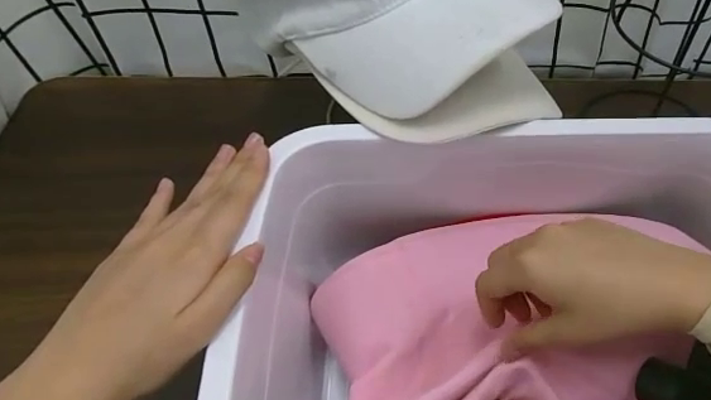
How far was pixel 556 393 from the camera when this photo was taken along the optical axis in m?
0.358

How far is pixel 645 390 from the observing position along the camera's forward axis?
1.059ft

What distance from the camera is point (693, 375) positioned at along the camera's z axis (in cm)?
29.8

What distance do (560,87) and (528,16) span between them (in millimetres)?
304

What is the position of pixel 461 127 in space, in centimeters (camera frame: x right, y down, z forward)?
(6.4, -4.9, 38.0)

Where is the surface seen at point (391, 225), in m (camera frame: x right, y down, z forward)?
(0.028, 0.021, 0.477)

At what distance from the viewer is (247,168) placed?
1.249 feet

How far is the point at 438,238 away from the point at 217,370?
0.187 meters

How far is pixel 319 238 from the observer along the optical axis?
1.543ft

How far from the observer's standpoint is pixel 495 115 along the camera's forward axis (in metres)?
0.390

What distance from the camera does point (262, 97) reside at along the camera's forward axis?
2.175 ft

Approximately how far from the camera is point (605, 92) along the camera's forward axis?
0.618m

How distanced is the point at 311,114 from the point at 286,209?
273mm

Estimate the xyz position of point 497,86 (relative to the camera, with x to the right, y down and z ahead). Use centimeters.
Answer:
(9.5, -8.7, 41.4)

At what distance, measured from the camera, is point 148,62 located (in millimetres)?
676
